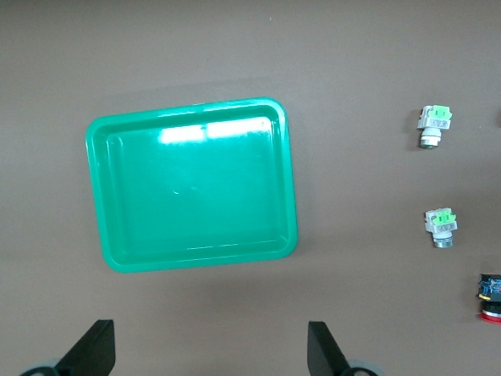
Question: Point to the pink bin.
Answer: not found

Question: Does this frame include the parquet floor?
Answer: no

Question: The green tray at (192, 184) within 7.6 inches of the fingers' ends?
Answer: no

